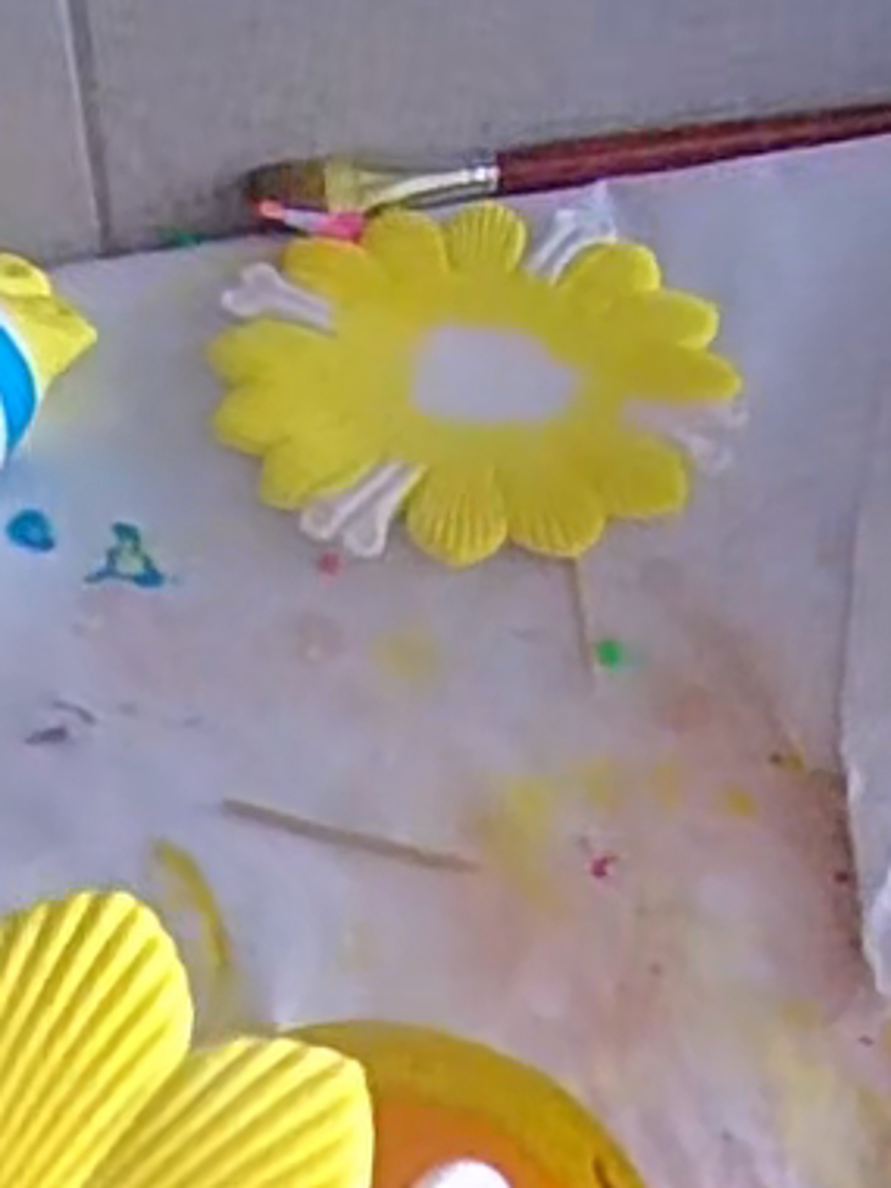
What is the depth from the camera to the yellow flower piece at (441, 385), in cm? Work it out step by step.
Edge pixels: (218, 375), (740, 375)
True span across the view ≈ 13.0 cm
Span in pixels = 740 - 218 = 522 px
Focal length ≈ 1920 px
Distance = focal length * true span / span in pixels = 1920 * 13.0 / 522 = 47.8 cm
